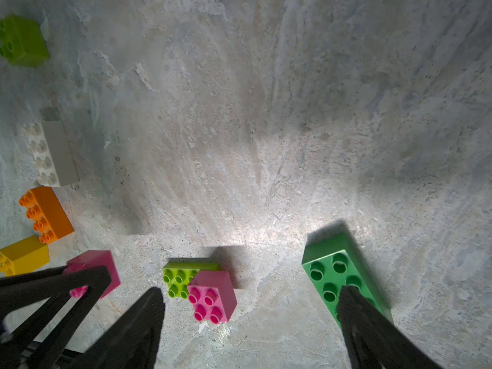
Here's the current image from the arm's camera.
Operator: I want to know the distance between the gripper fingertips and the orange brick at (x=45, y=212). Roughly is fine. Spell it out.
Robot: Twenty-nine centimetres.
Operator: You're trying to reach the yellow brick at (x=22, y=256). Move left or right?
Robot: Left.
Operator: From the jaws, how far left or right is the green brick at (x=331, y=261)? Roughly is fine. Spell it out.
Robot: Right five centimetres.
Operator: Does the TCP fall short of the green brick at (x=331, y=261) after 6 centimetres along its heading? Reply YES or NO.
Robot: NO.
